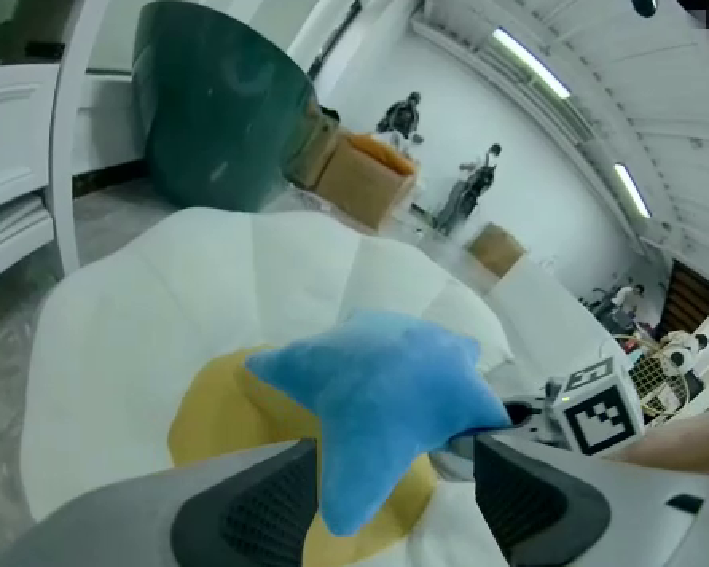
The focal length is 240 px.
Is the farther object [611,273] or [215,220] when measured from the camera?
[611,273]

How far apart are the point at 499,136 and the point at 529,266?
2634mm

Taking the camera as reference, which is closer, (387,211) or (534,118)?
(387,211)

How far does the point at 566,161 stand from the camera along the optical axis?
3117 mm

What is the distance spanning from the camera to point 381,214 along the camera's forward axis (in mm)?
1855

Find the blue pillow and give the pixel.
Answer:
[378,398]

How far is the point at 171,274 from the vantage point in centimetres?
33.0

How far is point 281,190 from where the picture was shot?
150.1 cm

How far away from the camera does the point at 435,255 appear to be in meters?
2.317

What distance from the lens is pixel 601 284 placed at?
3.843 metres

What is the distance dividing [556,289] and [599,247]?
3983 millimetres

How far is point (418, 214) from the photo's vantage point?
155.06 inches

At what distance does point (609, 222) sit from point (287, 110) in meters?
5.915

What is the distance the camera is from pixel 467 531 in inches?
8.53

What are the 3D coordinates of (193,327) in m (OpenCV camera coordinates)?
(-0.231, 0.056, 0.317)

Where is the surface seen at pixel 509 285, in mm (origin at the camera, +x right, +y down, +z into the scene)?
(1642, -13, 2261)

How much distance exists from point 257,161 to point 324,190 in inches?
40.29

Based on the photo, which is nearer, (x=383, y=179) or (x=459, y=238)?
(x=383, y=179)
